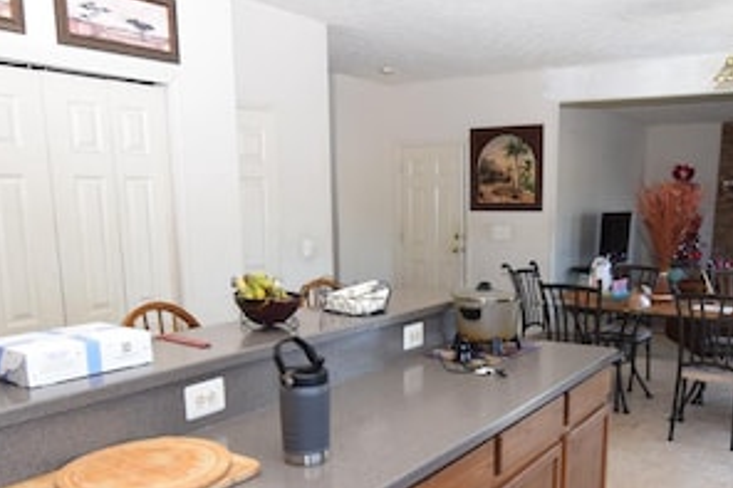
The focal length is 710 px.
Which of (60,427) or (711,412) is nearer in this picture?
(60,427)

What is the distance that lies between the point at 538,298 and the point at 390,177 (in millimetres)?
2467

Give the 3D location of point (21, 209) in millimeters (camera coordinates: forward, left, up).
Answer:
(2850, 1297, 108)

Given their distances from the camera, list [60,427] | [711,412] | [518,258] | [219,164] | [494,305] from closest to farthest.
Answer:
[60,427]
[494,305]
[219,164]
[711,412]
[518,258]

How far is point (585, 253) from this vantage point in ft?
24.1

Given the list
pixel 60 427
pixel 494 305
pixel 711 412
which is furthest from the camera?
pixel 711 412

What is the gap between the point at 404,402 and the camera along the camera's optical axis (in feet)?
6.60

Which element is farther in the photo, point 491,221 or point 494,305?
point 491,221

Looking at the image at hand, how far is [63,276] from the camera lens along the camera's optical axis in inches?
118

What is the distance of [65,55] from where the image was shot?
3.00 m

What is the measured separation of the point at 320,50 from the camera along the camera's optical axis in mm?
4869

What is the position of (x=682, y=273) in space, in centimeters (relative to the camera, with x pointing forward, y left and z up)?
(547, -253, -25)

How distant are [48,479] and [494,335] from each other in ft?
4.90

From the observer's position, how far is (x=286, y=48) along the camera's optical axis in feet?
15.2

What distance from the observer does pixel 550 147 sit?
636cm

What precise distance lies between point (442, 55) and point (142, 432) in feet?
15.4

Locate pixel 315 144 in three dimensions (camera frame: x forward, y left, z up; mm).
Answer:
(4818, 310, 615)

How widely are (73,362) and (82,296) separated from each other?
1557mm

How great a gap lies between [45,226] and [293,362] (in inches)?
58.7

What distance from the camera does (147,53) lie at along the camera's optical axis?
3296 millimetres

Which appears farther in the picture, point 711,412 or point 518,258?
point 518,258

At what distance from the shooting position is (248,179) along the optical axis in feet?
14.6

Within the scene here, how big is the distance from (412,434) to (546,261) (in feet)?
16.3
